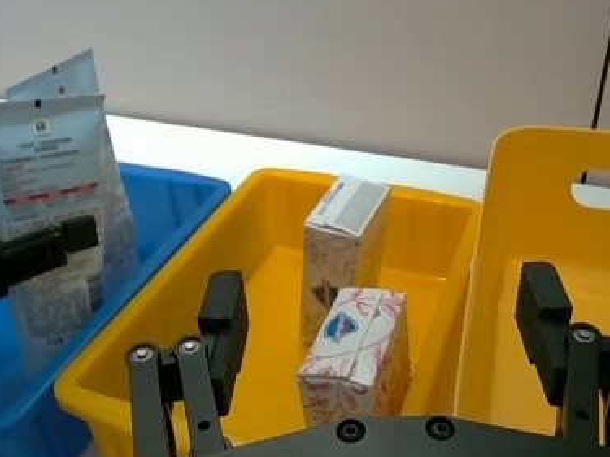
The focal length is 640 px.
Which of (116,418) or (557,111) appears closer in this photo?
(116,418)

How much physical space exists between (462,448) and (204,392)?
6.2 centimetres

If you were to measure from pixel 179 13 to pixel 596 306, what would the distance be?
1.507 feet

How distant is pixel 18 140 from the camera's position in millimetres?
360

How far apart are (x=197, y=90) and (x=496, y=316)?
1.302ft

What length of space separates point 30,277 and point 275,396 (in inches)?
6.18

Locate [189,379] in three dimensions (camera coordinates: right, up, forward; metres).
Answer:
(-0.027, -0.036, 0.154)

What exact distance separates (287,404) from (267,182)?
17.4 centimetres

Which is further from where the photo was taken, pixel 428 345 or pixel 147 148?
pixel 147 148

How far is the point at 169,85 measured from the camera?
684 millimetres

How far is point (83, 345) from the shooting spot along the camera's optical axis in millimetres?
354

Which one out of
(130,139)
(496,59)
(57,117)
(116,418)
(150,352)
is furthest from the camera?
(130,139)

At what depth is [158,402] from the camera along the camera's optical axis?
0.151m

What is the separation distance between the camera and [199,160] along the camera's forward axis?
0.647 meters

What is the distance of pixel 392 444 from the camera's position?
0.397ft

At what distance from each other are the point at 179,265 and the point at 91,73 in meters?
0.129

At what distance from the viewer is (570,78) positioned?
1.650ft

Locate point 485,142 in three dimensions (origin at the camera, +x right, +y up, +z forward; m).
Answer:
(0.165, 0.079, 0.572)

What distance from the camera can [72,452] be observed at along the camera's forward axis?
370 millimetres

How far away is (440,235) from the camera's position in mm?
456

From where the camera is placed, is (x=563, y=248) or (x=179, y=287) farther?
(x=563, y=248)

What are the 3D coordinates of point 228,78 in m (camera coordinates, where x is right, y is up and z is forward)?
(-0.076, 0.151, 0.649)

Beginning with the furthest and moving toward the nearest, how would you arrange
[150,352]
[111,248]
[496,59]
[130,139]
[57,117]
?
[130,139] > [496,59] > [111,248] > [57,117] > [150,352]
